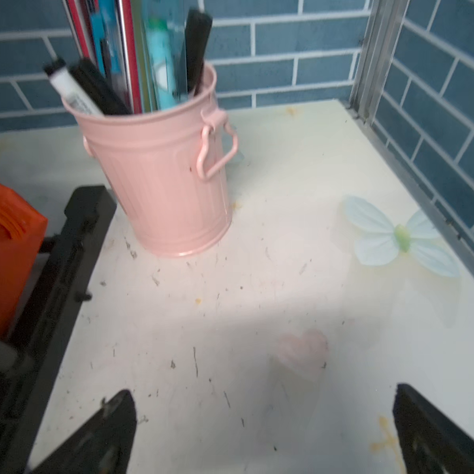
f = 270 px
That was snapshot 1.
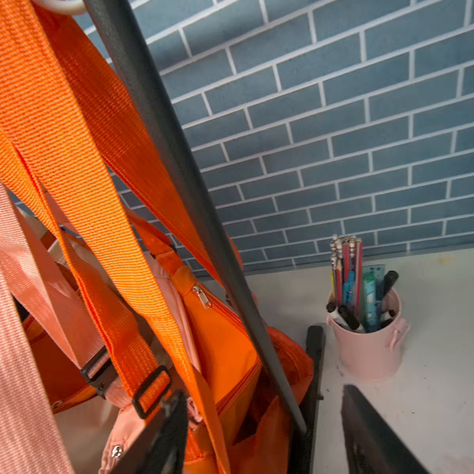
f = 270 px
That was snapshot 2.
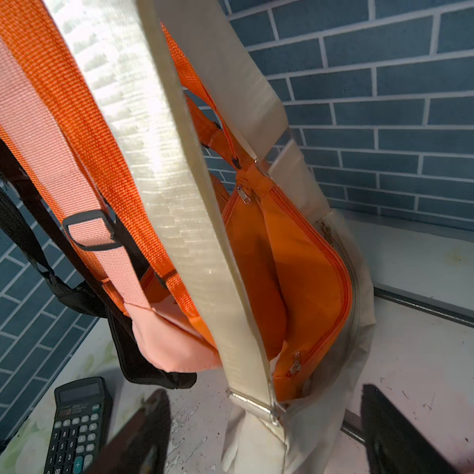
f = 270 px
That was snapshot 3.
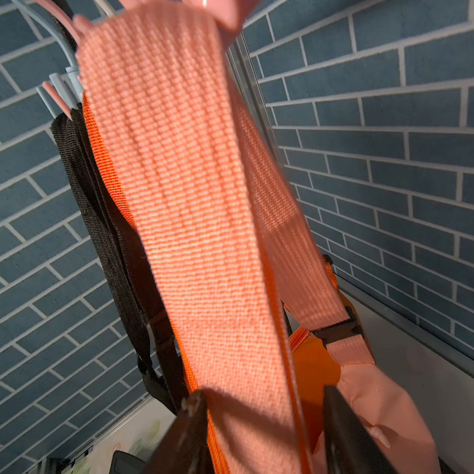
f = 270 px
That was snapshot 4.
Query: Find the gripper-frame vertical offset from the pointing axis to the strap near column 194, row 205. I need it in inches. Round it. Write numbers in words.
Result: Up by three inches
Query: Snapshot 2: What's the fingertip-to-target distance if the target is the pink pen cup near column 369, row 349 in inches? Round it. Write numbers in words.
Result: Twelve inches
